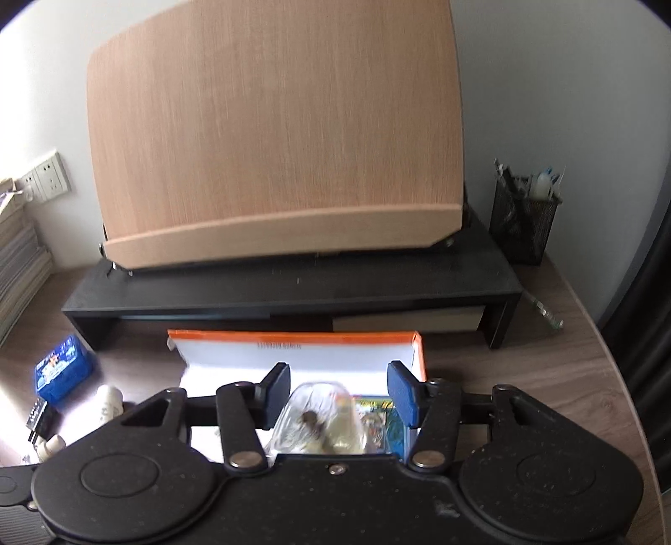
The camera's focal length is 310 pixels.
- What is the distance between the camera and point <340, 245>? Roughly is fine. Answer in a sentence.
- It's roughly 27 centimetres from the lens.
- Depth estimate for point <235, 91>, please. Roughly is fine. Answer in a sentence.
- Point <235, 91> sits about 22 centimetres away.
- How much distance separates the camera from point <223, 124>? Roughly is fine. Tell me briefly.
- 24 centimetres.
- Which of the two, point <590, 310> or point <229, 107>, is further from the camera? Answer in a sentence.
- Point <590, 310> is farther.
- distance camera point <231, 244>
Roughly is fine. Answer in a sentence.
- Point <231, 244> sits about 28 centimetres away.
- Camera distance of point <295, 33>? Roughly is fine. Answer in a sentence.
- Its depth is about 20 centimetres.
